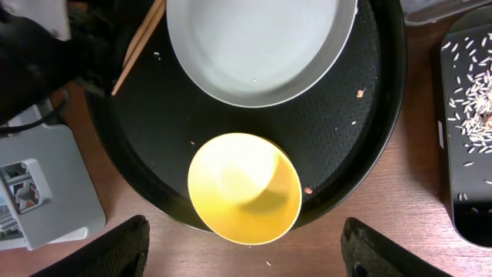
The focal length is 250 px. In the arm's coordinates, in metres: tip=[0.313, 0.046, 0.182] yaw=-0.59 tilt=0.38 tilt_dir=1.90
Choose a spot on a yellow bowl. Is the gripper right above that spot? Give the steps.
Yellow bowl: at (243, 179)
Where the gripper would land: (297, 137)
Gap right in the picture ≈ -0.060 m
Gap up in the picture ≈ -0.053 m
Picture right, in the arm's axes = (cos(yaw), sin(yaw)) = (cos(-0.59), sin(-0.59)) = (0.831, -0.556)
Picture up, in the arm's axes = (-sin(yaw), cos(yaw)) = (0.556, 0.831)
Move = gap right × picture right + gap up × picture up = -0.060 × (0.831, -0.556) + (-0.053) × (0.556, 0.831) = (-0.079, -0.011) m
Target = tip + move = (0.313, 0.046) + (-0.079, -0.011) = (0.234, 0.035) m
Distance to move = √((-0.079)² + (-0.011)²) = 0.080 m
Lined up (within 0.02 m)? 0.080 ≥ 0.02, so no
